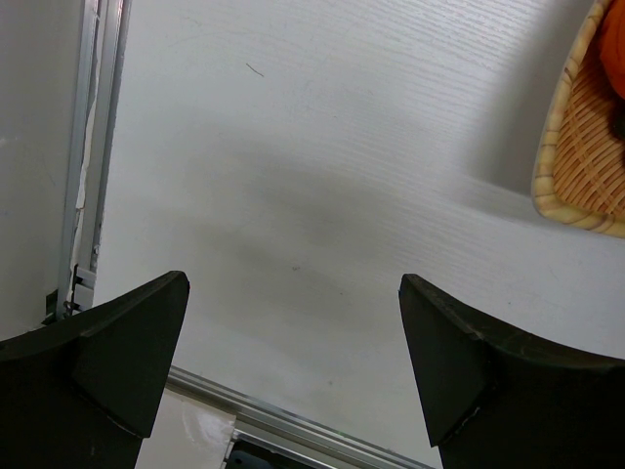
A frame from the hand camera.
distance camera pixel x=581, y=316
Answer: about 25.9 cm
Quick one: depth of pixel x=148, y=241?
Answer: about 29.7 cm
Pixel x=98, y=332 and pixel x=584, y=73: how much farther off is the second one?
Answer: about 9.4 cm
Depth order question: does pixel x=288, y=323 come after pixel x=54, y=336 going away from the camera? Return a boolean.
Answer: true
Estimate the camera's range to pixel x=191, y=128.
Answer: about 26.0 cm
